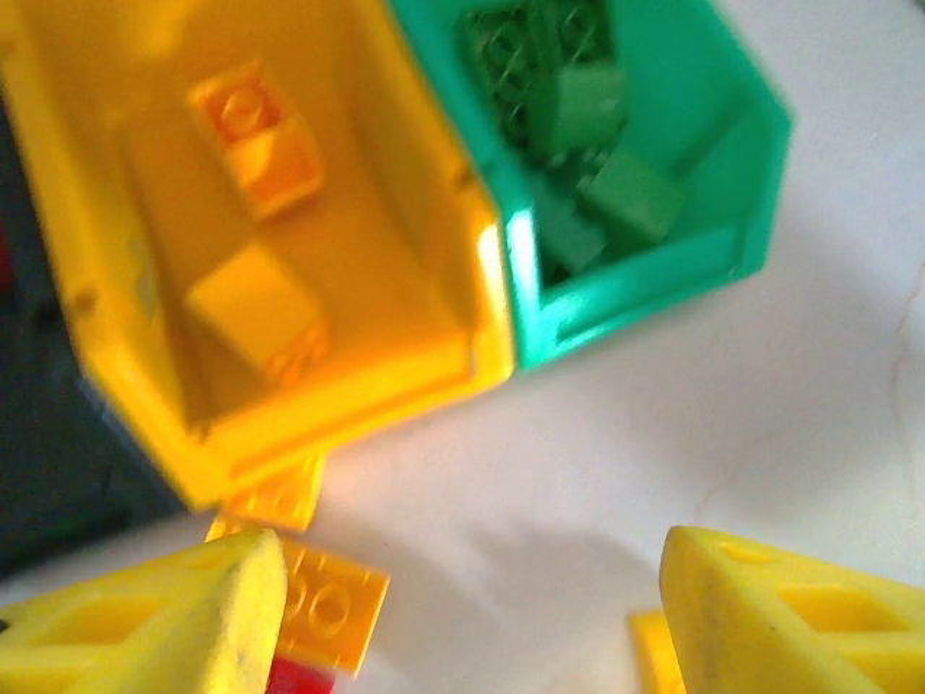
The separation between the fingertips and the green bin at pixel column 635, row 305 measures 16 cm.
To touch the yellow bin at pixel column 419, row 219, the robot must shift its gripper 2 cm left, 2 cm up and 15 cm forward.
